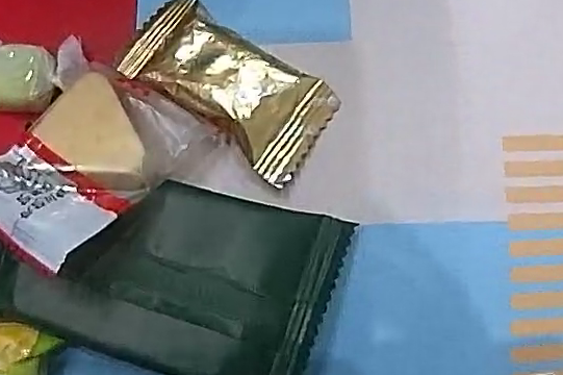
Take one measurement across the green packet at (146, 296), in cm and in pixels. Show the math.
Actual size ≈ 4.7 cm
Opposite edges: (124, 360), (187, 184)
Size in the image = sqrt((187 - 124)^2 + (360 - 184)^2) = 187 px
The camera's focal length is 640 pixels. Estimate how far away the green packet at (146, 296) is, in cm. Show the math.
Distance from the camera = focal length * actual size / size in the image = 640 * 4.7 / 187 = 16.1 cm
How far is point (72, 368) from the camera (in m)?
0.168
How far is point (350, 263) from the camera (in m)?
0.165
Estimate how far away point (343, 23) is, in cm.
17.3
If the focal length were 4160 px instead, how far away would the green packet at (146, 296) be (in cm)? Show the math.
Distance from the camera = focal length * actual size / size in the image = 4160 * 4.7 / 187 = 104.6 cm
